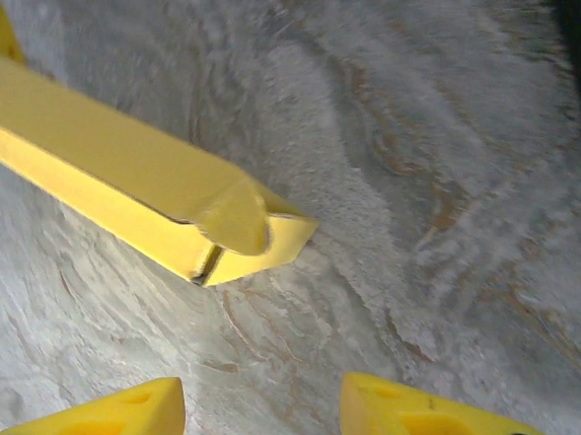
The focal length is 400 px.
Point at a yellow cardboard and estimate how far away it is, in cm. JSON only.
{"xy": [183, 205], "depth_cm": 11.8}
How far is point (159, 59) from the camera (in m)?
0.30
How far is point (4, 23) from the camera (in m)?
0.21
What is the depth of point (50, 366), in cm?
30.0
